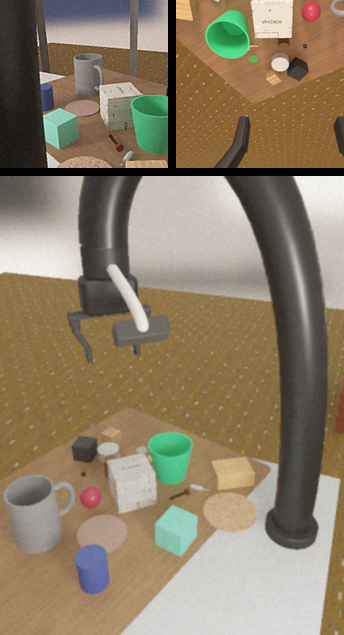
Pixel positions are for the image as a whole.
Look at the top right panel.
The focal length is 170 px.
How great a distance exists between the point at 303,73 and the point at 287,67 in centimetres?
4.5

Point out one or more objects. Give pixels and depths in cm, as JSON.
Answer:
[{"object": "ball", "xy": [311, 11], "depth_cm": 33.5}, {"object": "nut", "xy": [305, 47], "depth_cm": 43.4}, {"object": "cup", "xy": [229, 35], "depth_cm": 42.1}, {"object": "block", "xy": [297, 69], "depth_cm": 43.7}, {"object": "coin", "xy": [253, 58], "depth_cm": 47.5}, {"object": "cylinder", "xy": [283, 45], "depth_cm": 39.2}]

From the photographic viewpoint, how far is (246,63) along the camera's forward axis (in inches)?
19.34

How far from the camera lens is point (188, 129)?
2655mm

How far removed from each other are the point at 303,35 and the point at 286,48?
0.060 metres

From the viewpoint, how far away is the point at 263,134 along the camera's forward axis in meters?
2.619

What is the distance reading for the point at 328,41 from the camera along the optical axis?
1.372ft

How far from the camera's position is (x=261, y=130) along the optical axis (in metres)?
2.546

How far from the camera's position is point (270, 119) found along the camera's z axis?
232.1 centimetres

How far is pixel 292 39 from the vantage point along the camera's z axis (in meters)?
0.424

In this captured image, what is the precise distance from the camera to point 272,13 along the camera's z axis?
311mm

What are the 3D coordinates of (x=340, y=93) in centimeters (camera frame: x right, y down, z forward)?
(90.4, 10.3, 186.0)

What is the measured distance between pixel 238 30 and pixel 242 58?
8.6 cm

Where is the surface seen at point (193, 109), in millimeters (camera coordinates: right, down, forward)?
(-847, 332, 2289)
